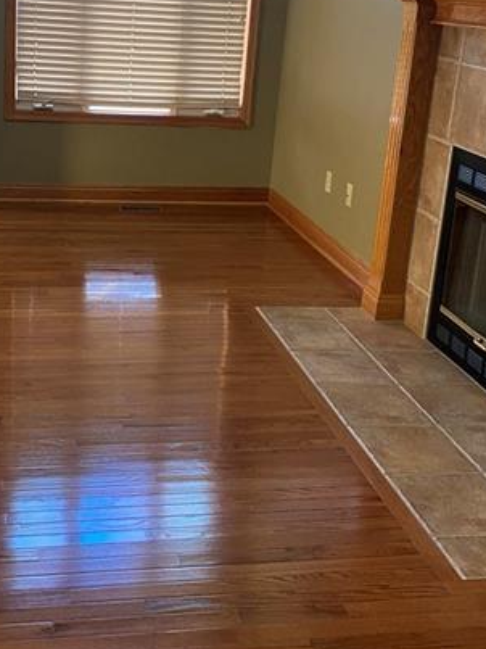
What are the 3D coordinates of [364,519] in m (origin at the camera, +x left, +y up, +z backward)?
(-0.33, -0.54, -2.74)

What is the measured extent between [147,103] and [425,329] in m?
2.47

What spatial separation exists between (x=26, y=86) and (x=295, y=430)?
10.3 ft

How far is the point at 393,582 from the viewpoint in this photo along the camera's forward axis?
2483 millimetres

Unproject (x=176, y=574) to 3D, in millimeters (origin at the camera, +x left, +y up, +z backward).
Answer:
(171, -623, -2425)

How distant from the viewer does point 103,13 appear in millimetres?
5336

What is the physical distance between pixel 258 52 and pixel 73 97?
1.17 metres

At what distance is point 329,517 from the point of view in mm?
2732

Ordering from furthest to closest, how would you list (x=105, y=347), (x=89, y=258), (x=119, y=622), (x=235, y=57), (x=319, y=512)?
(x=235, y=57), (x=89, y=258), (x=105, y=347), (x=319, y=512), (x=119, y=622)

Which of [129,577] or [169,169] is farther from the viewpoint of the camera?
[169,169]

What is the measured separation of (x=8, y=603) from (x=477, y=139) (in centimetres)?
240

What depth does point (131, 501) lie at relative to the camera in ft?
8.89

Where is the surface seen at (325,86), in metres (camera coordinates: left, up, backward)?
(-0.45, 1.28, -5.03)

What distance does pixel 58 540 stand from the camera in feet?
8.21

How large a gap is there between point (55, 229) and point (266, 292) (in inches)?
55.2

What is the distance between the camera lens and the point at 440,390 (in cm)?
356

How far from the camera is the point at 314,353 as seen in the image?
379 cm

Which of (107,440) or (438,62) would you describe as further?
(438,62)

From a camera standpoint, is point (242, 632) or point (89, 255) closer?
point (242, 632)

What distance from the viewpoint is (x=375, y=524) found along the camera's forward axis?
2719 mm

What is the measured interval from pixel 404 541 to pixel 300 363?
115 cm

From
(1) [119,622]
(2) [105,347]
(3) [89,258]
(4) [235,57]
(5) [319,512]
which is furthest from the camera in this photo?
(4) [235,57]

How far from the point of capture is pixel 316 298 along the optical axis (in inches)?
175
